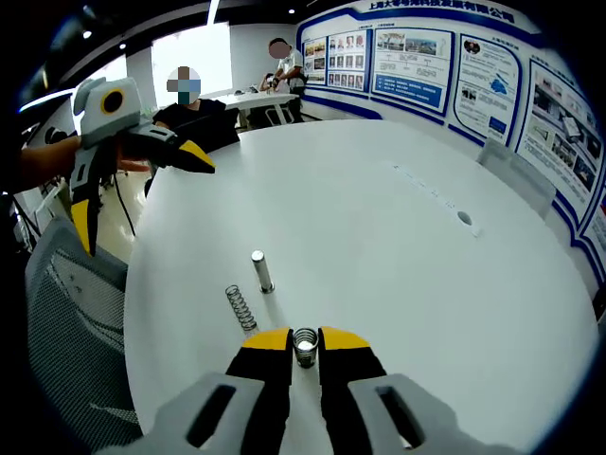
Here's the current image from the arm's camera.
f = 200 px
- depth reading for point (320, 110): 346.2 cm
- loose spring (x, y): (241, 307)
- distance from camera to the white worktop seen at (398, 257): 24.7 cm
- viewer distance to point (291, 69): 189.8 cm
